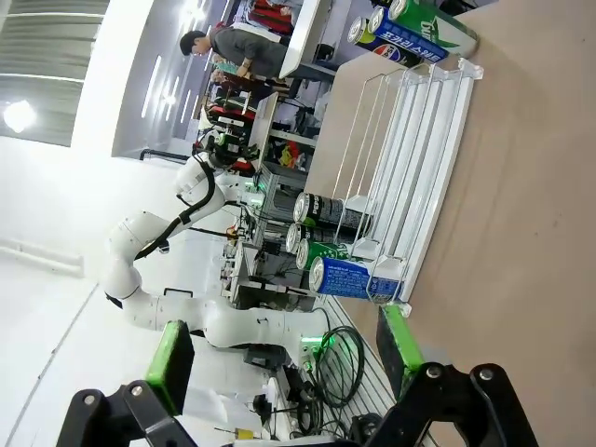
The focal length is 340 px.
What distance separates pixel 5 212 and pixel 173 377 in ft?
14.863

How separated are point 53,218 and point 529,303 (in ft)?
13.882

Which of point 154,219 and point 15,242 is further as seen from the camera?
point 15,242

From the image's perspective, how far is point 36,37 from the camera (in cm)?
273.3

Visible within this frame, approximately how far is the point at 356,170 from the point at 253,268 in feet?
9.126

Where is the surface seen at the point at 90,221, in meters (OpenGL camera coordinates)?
(-2.346, 0.115, -3.341)

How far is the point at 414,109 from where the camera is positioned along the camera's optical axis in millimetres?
537

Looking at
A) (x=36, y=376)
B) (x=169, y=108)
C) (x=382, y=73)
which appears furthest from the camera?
(x=169, y=108)

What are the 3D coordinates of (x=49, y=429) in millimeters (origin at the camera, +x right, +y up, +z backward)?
(-1730, -1382, -1593)

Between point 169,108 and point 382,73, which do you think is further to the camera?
point 169,108

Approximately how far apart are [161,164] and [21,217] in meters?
1.904

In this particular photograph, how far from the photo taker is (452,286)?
397 millimetres

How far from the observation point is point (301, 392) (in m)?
1.096

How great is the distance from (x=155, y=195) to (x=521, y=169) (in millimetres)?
3700

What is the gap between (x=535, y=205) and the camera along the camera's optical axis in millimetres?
290

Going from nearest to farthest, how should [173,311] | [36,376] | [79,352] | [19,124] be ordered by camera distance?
[173,311], [36,376], [79,352], [19,124]

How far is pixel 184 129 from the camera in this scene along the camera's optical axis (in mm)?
5421

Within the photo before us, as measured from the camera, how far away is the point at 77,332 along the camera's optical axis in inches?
101.95

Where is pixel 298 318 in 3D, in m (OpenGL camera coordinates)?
(0.001, -0.282, -1.081)

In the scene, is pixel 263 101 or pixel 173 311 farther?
pixel 263 101

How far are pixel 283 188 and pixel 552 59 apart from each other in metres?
2.712

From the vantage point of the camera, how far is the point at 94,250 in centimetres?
341.0

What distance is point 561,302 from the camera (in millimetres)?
242
